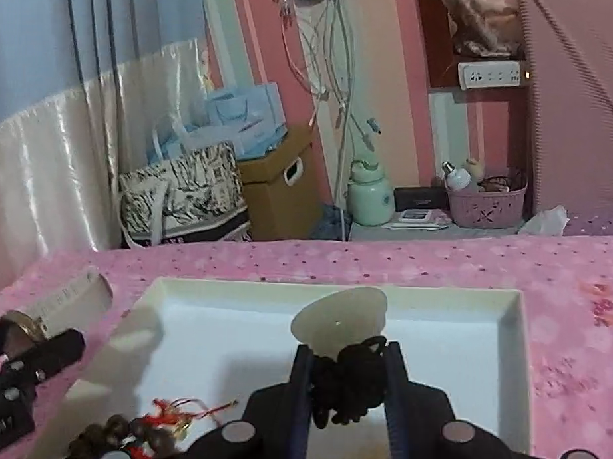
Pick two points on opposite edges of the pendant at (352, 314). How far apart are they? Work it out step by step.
Actual span: about 3.2 cm
Endpoints: (300, 342), (386, 297)
Span in the image = sqrt((386 - 300)^2 + (342 - 297)^2) = 97 px
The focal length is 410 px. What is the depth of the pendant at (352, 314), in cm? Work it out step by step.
Distance = focal length * actual span / span in the image = 410 * 3.2 / 97 = 13.5 cm
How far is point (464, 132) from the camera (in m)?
0.967
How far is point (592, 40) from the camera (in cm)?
67.4
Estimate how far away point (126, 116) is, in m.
0.720
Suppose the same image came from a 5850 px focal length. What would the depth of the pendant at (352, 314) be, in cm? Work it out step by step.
Distance = focal length * actual span / span in the image = 5850 * 3.2 / 97 = 193.0 cm
